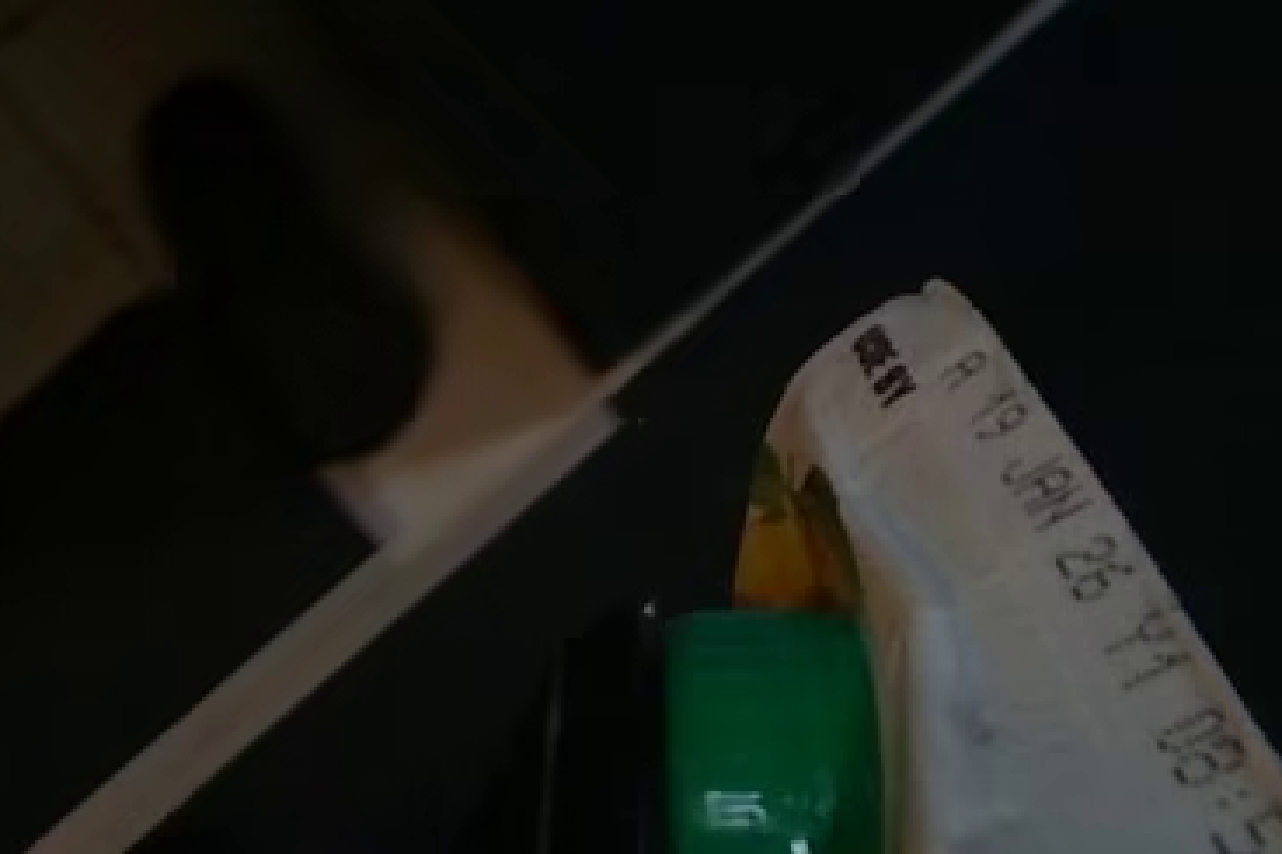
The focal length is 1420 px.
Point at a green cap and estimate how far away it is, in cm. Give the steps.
Pixel: (771, 702)
Edge pixels: (670, 840), (883, 840)
Span in pixels = 883 - 670 = 213 px
True span ≈ 1.2 cm
Distance from the camera = focal length × true span / span in pixels = 1420 × 1.2 / 213 = 8.0 cm
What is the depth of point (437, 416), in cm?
67.8
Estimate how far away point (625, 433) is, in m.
0.665
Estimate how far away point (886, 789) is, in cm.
8.1
